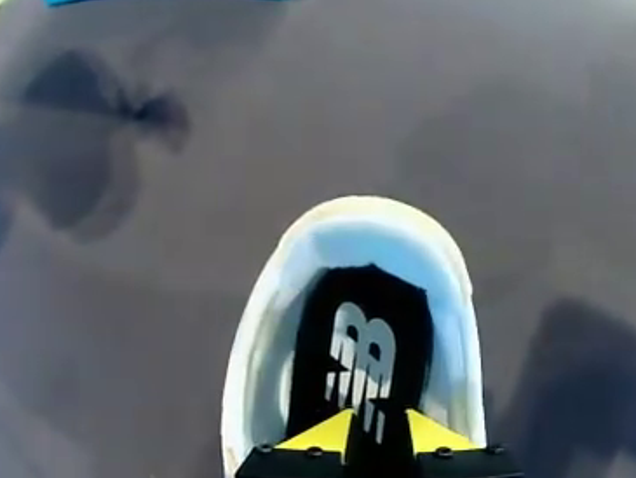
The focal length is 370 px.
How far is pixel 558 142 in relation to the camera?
22.1cm

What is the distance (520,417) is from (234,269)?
7.49 inches

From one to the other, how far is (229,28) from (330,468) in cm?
30.2

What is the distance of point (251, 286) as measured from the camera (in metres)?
0.204

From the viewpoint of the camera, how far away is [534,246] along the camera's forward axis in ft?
0.660

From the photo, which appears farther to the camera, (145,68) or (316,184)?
(145,68)

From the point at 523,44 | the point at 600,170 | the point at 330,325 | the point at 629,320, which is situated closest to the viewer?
the point at 330,325

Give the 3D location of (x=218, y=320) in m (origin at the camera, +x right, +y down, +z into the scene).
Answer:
(-0.057, 0.044, 0.199)

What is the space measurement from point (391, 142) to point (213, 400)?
0.187m

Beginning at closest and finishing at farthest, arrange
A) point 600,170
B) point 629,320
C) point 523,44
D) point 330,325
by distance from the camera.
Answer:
1. point 330,325
2. point 629,320
3. point 600,170
4. point 523,44

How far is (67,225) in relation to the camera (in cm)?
22.2

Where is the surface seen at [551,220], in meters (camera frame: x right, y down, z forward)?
(0.151, -0.015, 0.205)

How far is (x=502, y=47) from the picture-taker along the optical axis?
24.6 centimetres

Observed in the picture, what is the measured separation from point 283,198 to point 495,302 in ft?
0.458

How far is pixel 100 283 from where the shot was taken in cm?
20.9

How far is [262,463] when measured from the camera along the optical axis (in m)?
0.074

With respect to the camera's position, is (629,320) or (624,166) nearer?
(629,320)

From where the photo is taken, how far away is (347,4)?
0.860 feet

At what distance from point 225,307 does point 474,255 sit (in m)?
0.147

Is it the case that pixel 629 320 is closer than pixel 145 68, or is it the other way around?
pixel 629 320

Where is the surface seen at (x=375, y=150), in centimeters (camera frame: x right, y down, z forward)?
(3.4, -5.5, 22.2)

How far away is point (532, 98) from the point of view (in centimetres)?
23.2

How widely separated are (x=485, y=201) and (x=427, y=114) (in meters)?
0.070
